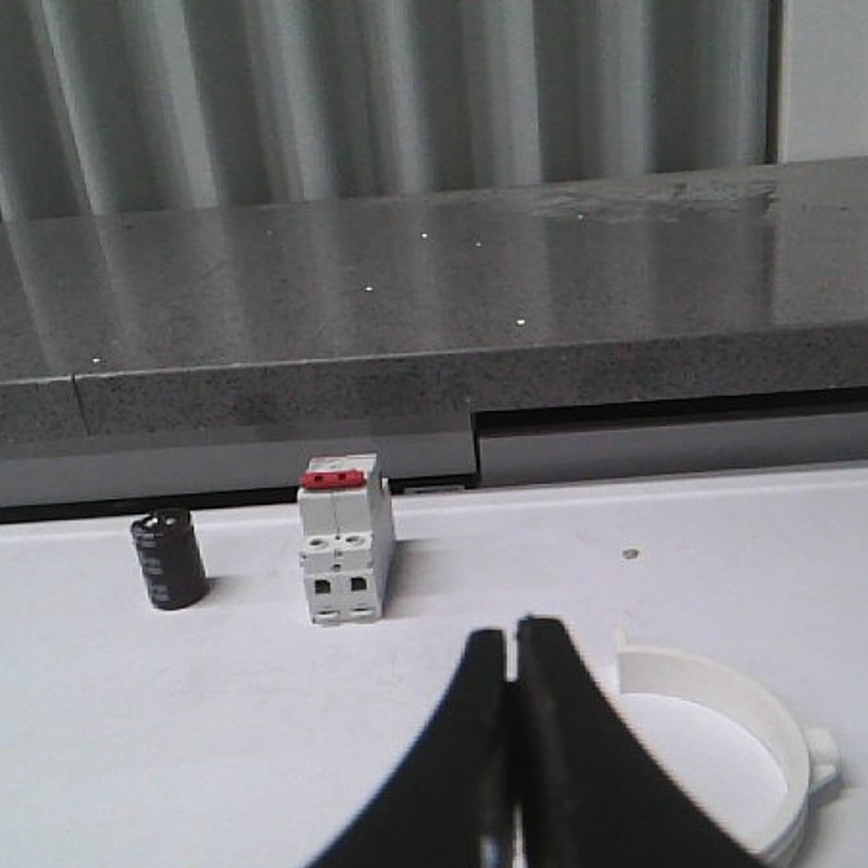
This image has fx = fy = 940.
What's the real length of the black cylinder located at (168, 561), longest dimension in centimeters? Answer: 5.4 centimetres
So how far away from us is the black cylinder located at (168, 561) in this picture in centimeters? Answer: 48.7 centimetres
